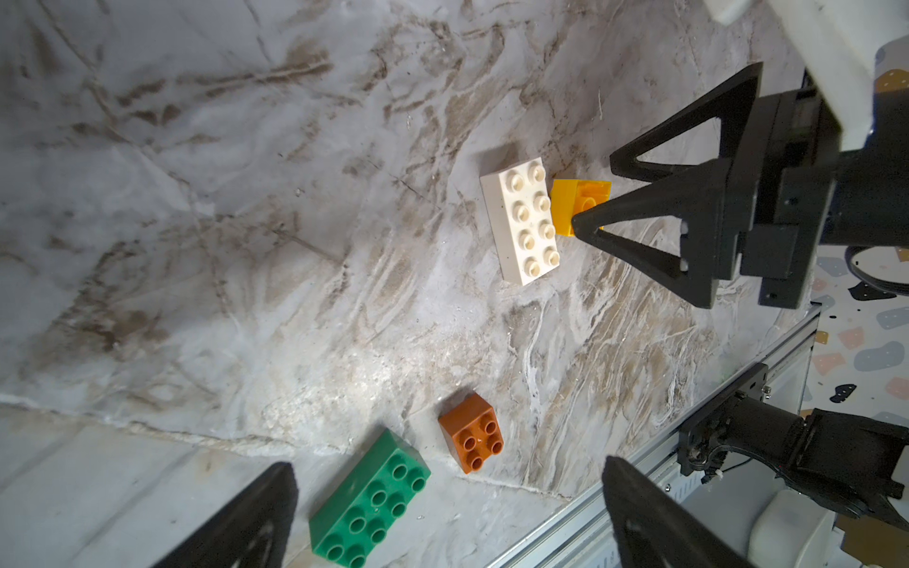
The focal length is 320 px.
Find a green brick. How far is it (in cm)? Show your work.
Location: (368, 502)
Endpoints: (341, 483), (393, 523)
Span in pixels = sqrt((393 - 341)^2 + (523 - 483)^2) = 66 px
True span: about 3.7 cm
Distance = focal length * true span / span in pixels = 320 * 3.7 / 66 = 17.9 cm
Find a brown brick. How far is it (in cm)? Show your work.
Location: (469, 431)
Endpoints: (456, 406), (489, 457)
Span in pixels = sqrt((489 - 456)^2 + (457 - 406)^2) = 61 px
True span: about 3.7 cm
Distance = focal length * true span / span in pixels = 320 * 3.7 / 61 = 19.4 cm
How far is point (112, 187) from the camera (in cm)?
11.9
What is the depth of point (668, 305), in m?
0.312
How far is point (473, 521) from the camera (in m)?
0.241
